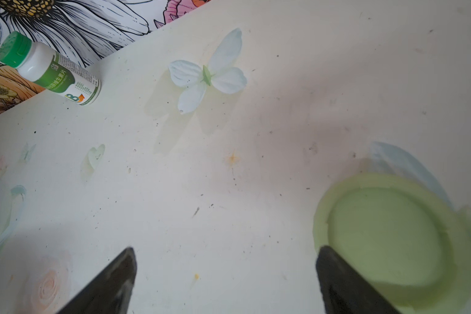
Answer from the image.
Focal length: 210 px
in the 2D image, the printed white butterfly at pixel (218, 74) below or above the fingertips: above
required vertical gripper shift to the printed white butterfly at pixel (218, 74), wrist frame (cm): up 4.3
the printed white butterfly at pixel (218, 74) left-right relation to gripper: left
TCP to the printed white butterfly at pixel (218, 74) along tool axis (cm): 18.4
